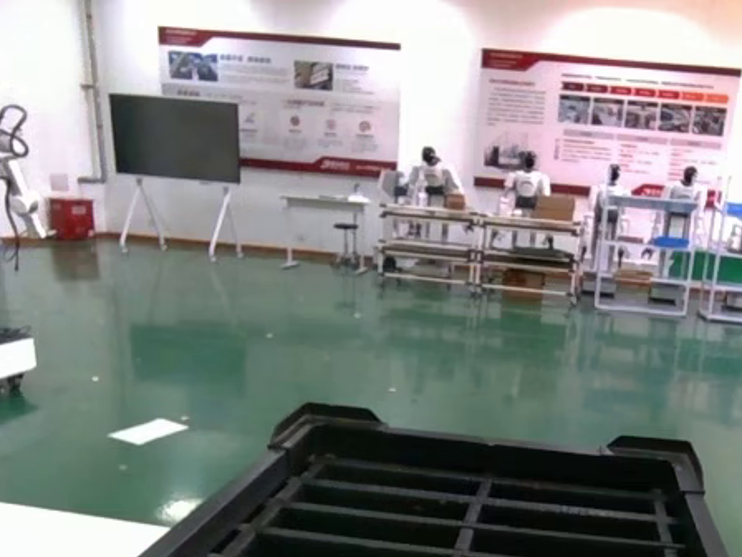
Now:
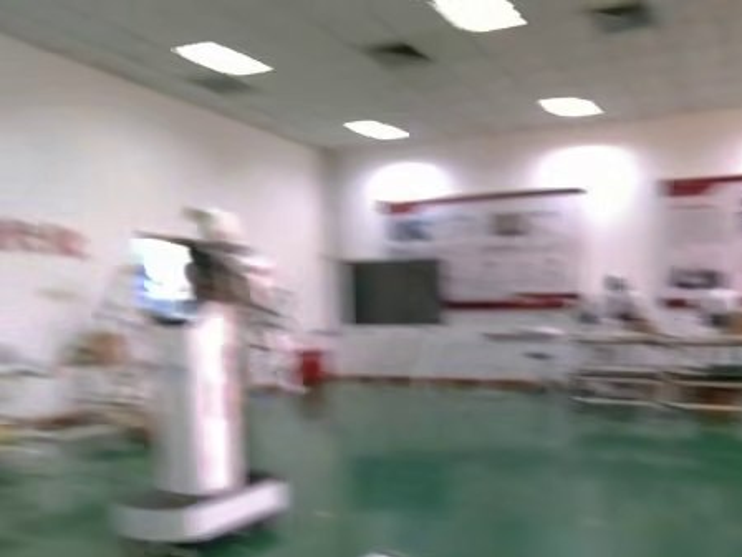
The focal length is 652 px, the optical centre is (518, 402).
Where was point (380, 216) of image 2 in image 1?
[158, 44]
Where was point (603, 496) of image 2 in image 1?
[407, 368]
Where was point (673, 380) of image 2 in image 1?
[481, 260]
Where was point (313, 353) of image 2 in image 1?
[76, 204]
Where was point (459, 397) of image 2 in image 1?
[258, 266]
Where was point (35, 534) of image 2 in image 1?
out of view
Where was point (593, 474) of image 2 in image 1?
[398, 348]
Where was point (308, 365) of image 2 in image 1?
[70, 217]
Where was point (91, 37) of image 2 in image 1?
out of view
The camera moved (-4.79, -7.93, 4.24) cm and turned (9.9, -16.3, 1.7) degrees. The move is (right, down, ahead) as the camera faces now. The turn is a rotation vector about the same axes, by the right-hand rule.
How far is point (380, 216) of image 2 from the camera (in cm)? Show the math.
Same point in image 1: (158, 44)
Lens distortion: small
Without the rotation = (158, 44) rotated by (-9.9, 16.3, -1.7) degrees = (381, 213)
Shift in y = 213 - 216 = -3 px, too small to triangulate
Depth by eye ≈ 846.1 cm
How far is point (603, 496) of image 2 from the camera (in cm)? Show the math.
Same point in image 1: (407, 368)
Lens distortion: small
Without the rotation = (407, 368) rotated by (-9.9, 16.3, -1.7) degrees = (595, 482)
Shift in y = 482 - 496 = -14 px
Pixels from centre = 482 - 402 = 80 px
Depth = (focal length · move down - pixels from centre · move ahead) / shift = (652 · (-7.93) - 80 · 4.24) / (-14) = (-5170.36 - 339.2) / (-14) = -5509.56 / (-14) = 393.5 cm
